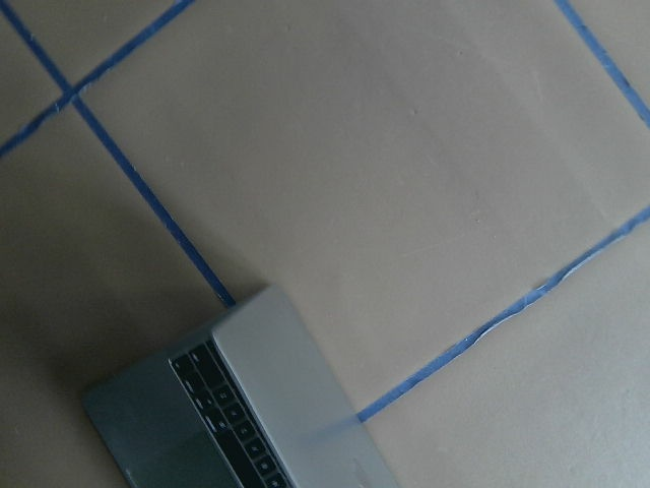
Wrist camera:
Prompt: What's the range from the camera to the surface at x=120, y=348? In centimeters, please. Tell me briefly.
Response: Approximately 44.4 centimeters.

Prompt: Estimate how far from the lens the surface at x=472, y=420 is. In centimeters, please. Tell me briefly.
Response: Approximately 43.1 centimeters.

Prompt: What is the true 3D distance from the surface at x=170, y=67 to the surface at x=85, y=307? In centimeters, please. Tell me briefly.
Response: Estimated: 23.6 centimeters.

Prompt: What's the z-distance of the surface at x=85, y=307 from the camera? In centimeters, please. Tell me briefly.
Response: Around 44.4 centimeters.

